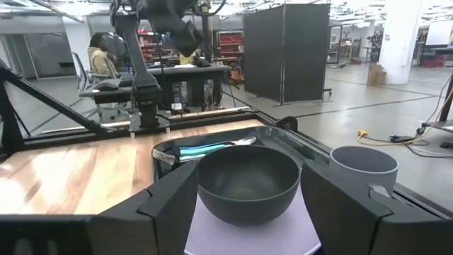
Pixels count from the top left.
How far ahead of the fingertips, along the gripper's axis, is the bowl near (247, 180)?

The bowl near (247, 180): 9in.

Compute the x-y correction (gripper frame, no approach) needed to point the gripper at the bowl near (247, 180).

Move the gripper 1in to the right and 6in down.

